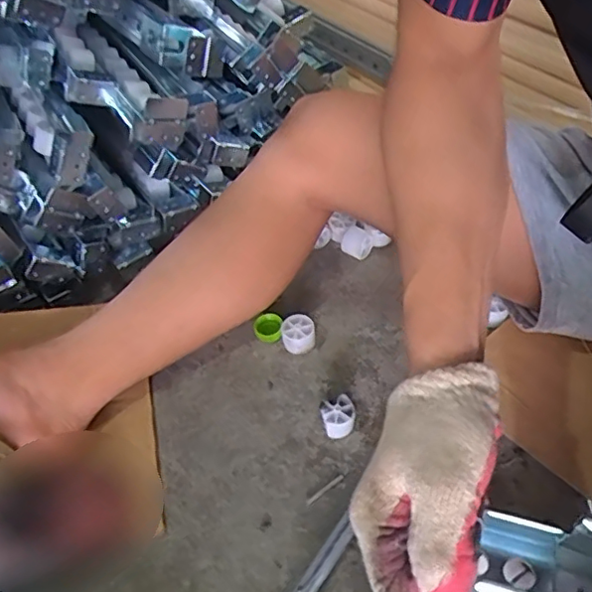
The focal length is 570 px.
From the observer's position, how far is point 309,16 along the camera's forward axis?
78.3 centimetres

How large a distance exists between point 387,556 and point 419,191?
20.9 centimetres

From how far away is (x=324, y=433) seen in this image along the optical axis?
54.8 cm

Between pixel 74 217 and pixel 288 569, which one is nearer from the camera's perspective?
pixel 288 569

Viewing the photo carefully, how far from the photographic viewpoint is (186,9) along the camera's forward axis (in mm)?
723

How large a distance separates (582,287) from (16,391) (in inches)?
19.66

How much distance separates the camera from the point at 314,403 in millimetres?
574

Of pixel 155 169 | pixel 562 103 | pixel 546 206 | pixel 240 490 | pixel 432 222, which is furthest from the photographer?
pixel 562 103

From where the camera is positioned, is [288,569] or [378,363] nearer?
[288,569]

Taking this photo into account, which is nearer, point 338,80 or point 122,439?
point 122,439

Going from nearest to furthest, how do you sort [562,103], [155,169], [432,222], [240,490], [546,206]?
[432,222] < [546,206] < [240,490] < [155,169] < [562,103]

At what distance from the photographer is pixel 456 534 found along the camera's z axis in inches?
10.33

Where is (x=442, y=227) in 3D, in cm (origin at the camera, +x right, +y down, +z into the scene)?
(9.0, -4.2, 34.4)

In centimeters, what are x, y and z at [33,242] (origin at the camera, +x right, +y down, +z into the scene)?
(-28.6, -5.9, 65.3)

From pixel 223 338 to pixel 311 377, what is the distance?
0.10 m

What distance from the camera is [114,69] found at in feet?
2.17

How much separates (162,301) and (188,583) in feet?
0.82

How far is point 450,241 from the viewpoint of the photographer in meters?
0.34

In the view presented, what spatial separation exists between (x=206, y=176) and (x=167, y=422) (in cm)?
27.7

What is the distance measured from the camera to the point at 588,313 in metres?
0.47

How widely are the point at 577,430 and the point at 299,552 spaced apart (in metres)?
0.26

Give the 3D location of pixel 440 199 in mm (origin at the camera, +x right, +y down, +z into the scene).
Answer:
(90, -60, 348)

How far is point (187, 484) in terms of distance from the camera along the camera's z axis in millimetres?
535
